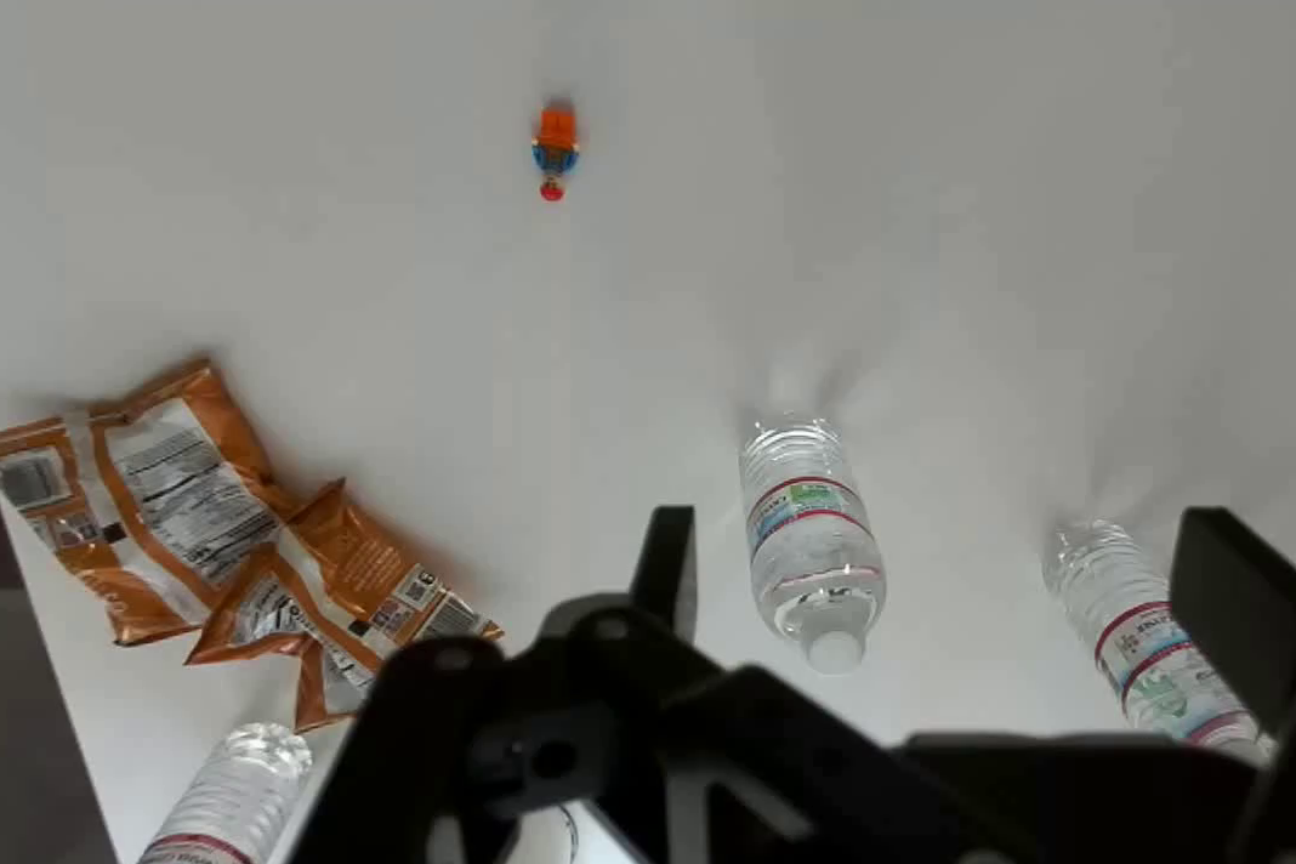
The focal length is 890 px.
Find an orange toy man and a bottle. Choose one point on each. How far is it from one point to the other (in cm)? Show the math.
Orange toy man: at (556, 149), depth ≈ 45.9 cm
Bottle: at (816, 562), depth ≈ 40.4 cm
Offset in the image plane ≈ 24.4 cm
Depth offset = 45.9 - 40.4 = 5.5 cm
Distance = √(offset in the image plane² + depth offset²) = √(24.4² + 5.5²) = 25.0 cm
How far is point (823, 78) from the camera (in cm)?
46.0
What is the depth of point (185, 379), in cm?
50.6
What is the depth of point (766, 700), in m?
0.094
